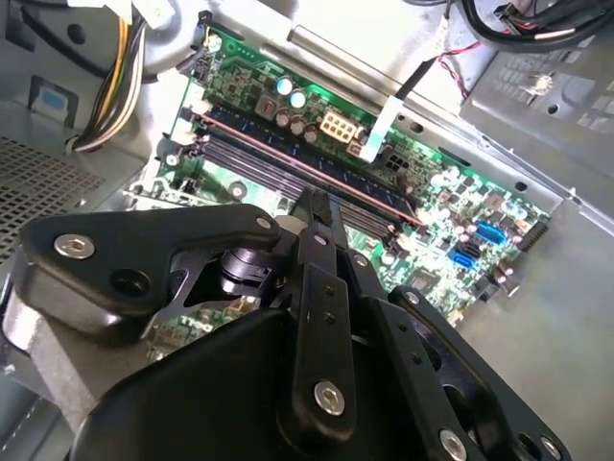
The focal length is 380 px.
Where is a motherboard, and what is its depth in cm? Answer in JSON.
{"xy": [259, 134], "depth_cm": 20.3}
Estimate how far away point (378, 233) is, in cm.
25.0
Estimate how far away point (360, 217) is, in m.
0.244
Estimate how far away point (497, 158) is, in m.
0.242
